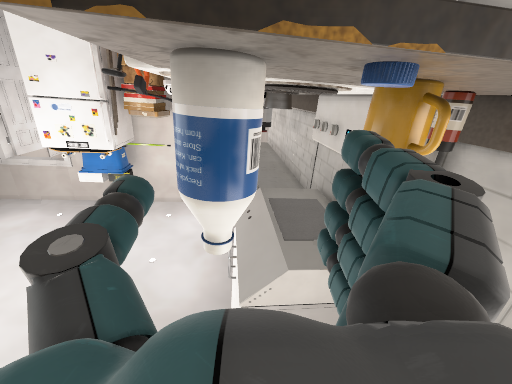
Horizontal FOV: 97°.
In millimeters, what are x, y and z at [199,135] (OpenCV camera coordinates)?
(-50, -50, 202)

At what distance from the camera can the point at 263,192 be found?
3.765ft

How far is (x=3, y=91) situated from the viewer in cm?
316.7

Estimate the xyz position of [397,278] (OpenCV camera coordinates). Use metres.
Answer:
(0.029, 0.018, 0.048)

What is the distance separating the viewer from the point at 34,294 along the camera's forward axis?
0.084m

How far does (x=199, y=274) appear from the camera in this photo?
234.7cm

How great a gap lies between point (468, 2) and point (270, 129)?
2.586 metres

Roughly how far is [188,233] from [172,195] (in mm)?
1039

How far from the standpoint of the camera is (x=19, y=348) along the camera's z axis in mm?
1583

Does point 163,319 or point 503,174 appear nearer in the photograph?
point 503,174

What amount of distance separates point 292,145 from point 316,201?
0.766 metres

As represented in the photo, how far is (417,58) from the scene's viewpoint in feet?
0.533

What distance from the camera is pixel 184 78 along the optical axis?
0.189 meters

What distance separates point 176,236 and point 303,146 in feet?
7.028

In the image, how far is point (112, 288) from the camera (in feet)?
0.279

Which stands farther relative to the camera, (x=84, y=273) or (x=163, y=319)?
(x=163, y=319)

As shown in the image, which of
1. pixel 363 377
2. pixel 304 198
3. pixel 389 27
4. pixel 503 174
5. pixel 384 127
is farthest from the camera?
pixel 304 198

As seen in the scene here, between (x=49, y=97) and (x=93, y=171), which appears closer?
(x=49, y=97)

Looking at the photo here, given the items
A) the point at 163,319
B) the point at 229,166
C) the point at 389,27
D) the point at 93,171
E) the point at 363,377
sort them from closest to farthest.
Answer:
the point at 363,377, the point at 389,27, the point at 229,166, the point at 163,319, the point at 93,171

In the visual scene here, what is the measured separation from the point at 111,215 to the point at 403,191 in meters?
0.137

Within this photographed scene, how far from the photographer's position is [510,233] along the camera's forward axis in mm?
403

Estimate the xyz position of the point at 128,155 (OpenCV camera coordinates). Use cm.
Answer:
(-192.9, -55.2, 345.4)

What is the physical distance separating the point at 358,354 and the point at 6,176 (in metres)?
5.001
